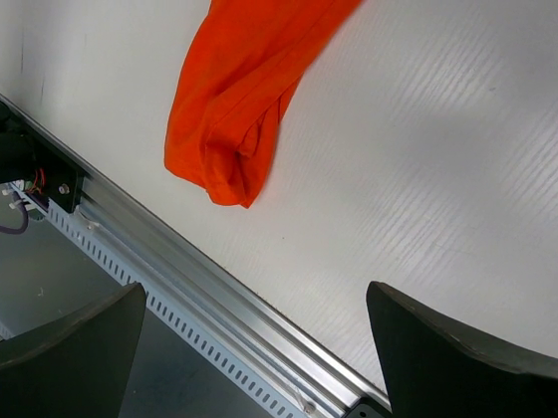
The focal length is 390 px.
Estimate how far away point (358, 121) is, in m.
0.30
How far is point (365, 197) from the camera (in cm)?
31.4
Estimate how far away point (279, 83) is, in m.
0.30
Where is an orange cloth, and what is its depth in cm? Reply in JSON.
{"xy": [253, 49], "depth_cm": 29.3}
